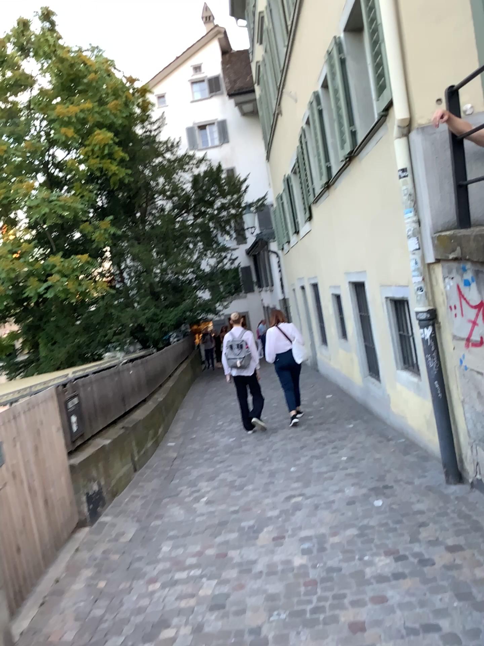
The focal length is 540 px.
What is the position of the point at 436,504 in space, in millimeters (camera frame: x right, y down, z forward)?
(1378, 1330, 3785)

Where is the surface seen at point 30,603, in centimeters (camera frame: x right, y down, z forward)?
(-132, 180, 337)

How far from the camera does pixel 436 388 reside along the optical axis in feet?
13.7

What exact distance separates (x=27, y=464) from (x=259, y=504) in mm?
1860

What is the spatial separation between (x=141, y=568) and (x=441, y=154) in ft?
11.7

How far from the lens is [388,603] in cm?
269

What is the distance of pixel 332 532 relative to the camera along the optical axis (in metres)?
3.64

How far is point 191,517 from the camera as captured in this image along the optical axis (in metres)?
4.41

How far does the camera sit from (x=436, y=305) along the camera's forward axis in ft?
13.3

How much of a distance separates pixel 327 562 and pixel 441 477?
1481mm

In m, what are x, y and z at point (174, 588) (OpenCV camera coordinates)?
(-0.41, 1.67, 3.29)

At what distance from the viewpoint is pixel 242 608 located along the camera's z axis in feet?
9.55

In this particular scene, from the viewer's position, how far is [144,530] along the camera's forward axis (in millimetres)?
4344

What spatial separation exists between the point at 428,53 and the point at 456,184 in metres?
0.94

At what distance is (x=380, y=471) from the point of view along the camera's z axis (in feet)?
15.4

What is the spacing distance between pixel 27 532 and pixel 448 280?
11.2 feet

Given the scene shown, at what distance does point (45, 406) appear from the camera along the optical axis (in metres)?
4.18
